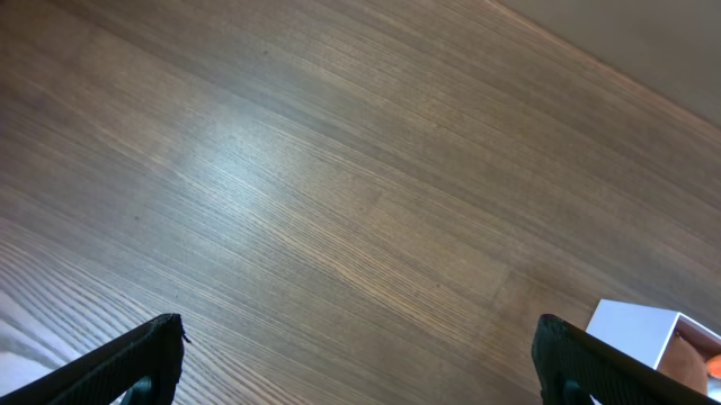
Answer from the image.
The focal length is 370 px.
Question: How far away from the viewer does the surface at (144,95) sit?
[A] 77.2 cm [B] 40.1 cm
Answer: [B] 40.1 cm

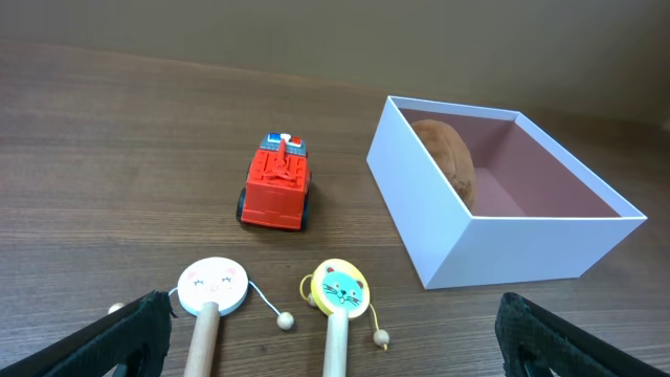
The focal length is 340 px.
Question: How far away from the viewer does the surface at (560,340) sit?
[A] 14.4 cm [B] 9.9 cm [C] 6.9 cm [D] 20.8 cm
Answer: [C] 6.9 cm

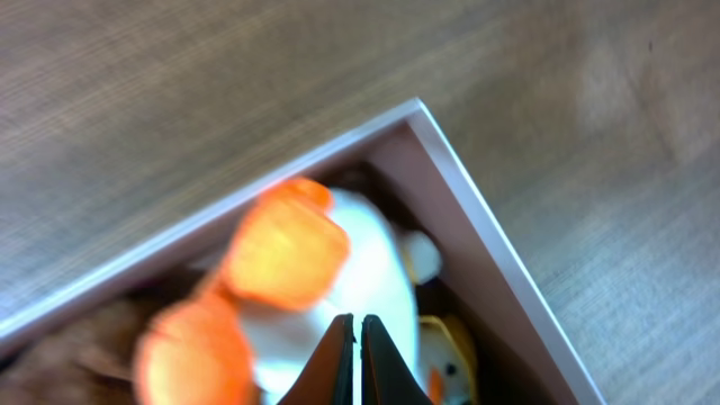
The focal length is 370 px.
Question: How far away from the viewer does the surface at (43,252) sit?
[A] 33.9 cm [B] 16.9 cm
Answer: [B] 16.9 cm

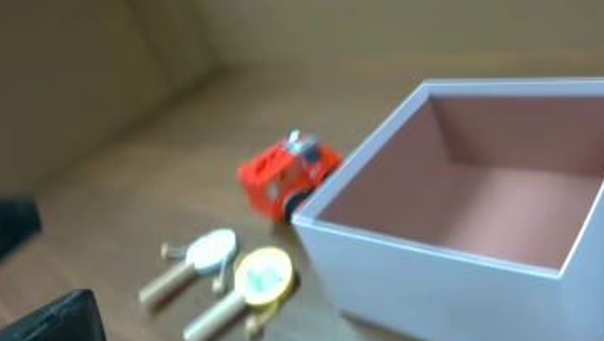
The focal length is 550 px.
Question: How far away from the viewer does the surface at (418,325) sit?
[A] 35.6 cm [B] 64.3 cm
Answer: [A] 35.6 cm

